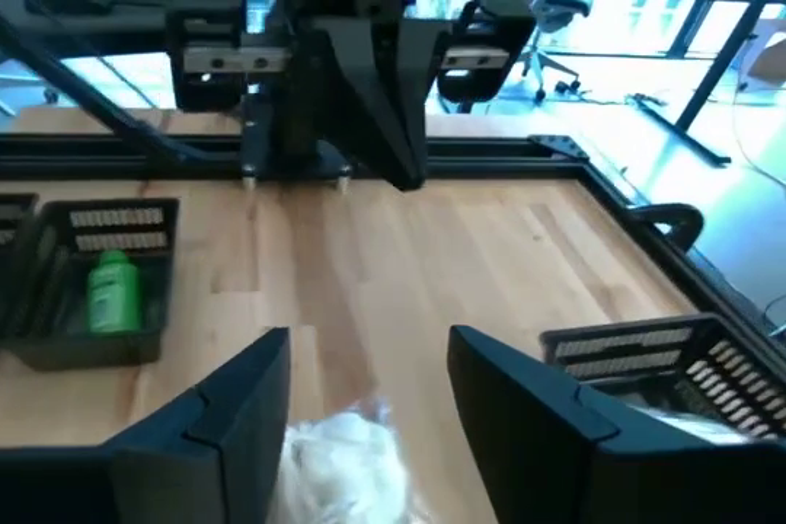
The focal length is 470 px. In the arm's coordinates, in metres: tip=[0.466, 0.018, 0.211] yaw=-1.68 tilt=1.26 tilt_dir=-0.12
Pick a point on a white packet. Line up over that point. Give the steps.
White packet: pixel (345, 459)
Spot straight below the gripper: below the picture
Gap right in the picture ≈ 0.004 m
Gap up in the picture ≈ 0.074 m
Picture right, in the arm's axes = (cos(yaw), sin(yaw)) = (cos(-1.68), sin(-1.68)) = (-0.109, -0.994)
Picture up, in the arm's axes = (-sin(yaw), cos(yaw)) = (0.994, -0.109)
Move = gap right × picture right + gap up × picture up = 0.004 × (-0.109, -0.994) + 0.074 × (0.994, -0.109) = (0.073, -0.012) m
Goal = tip + move = (0.466, 0.018) + (0.073, -0.012) = (0.539, 0.006) m
Length of the move = √(0.073² + (-0.012)²) = 0.074 m
Lined up before moving (within 0.02 m)? 0.074 ≥ 0.02, so no
